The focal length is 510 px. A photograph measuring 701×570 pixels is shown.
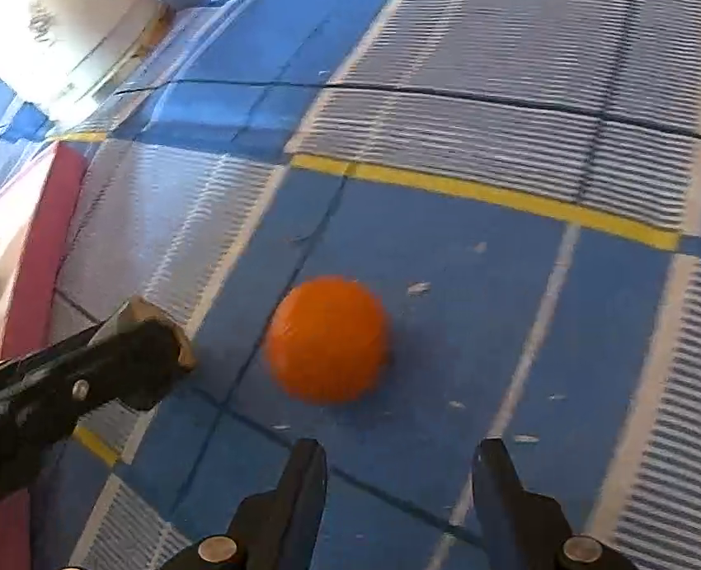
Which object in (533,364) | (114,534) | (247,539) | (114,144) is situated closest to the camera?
(247,539)

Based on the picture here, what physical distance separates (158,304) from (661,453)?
0.210 metres

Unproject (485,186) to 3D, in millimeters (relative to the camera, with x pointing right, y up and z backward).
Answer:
(49, 37, -179)

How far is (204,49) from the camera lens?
322 millimetres

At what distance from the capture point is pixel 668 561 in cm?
10.1

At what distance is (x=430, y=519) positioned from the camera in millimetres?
136

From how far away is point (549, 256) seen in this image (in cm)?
15.7

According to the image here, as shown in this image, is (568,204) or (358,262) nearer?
(568,204)

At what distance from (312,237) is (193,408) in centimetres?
8.3

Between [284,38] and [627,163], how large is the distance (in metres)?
0.218

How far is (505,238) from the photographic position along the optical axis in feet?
0.548

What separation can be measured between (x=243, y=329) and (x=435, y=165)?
99 millimetres

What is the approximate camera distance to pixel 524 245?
0.163 meters

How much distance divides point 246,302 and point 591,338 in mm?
131

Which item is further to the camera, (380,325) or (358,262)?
(358,262)

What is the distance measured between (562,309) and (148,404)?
148 millimetres

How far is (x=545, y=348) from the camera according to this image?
0.476 feet

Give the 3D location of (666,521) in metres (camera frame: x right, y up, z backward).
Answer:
(0.085, -0.063, -0.107)

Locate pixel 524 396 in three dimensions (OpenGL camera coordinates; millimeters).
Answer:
(51, -33, -141)

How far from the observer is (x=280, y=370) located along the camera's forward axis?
148 mm

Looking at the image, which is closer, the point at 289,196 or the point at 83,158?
the point at 289,196

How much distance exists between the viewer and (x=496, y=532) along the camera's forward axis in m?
0.089

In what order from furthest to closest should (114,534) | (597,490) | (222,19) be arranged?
(222,19) → (114,534) → (597,490)
